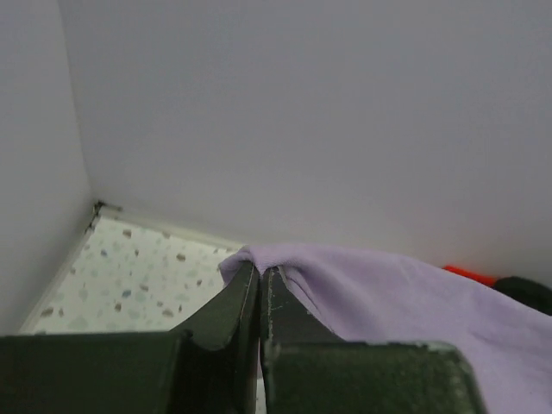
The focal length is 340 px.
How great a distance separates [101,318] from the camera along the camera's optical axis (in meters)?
0.550

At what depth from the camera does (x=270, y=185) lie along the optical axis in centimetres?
60.6

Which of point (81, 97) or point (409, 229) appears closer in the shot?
point (81, 97)

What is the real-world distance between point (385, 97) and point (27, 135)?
479mm

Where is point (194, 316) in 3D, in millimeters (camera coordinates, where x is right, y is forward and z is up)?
(-22, 85, -27)

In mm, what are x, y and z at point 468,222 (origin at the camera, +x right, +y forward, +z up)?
(349, 622, -25)

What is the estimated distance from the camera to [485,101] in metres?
0.450

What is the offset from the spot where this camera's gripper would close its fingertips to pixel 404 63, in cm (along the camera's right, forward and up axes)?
(16.5, 27.6, 21.1)

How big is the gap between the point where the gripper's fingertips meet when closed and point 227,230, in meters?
0.576

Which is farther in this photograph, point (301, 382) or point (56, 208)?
point (56, 208)

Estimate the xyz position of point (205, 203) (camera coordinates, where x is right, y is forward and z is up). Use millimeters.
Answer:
(-149, 661, 13)

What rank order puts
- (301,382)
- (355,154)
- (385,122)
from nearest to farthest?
(301,382), (385,122), (355,154)

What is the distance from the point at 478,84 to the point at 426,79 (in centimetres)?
6.7

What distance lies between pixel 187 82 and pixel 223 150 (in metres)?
0.123

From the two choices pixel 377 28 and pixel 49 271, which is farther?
pixel 49 271

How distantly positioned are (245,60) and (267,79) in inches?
1.52

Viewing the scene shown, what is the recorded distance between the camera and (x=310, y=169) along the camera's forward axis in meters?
0.570

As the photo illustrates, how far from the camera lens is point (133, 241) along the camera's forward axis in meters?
0.654

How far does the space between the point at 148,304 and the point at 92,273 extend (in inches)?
4.56

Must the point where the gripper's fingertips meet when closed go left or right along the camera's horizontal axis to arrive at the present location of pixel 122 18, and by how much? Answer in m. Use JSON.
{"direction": "left", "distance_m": 0.193}

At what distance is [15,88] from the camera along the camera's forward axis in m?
0.391

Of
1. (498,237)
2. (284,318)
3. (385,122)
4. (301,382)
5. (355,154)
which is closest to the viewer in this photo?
(301,382)

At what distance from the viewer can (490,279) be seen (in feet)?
2.377

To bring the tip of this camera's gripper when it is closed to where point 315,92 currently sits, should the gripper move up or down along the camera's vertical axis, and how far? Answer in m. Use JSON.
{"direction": "up", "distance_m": 0.187}

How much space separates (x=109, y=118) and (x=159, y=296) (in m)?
0.315

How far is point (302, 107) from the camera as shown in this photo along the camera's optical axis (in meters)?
0.487

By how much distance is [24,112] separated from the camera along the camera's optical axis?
0.418 m
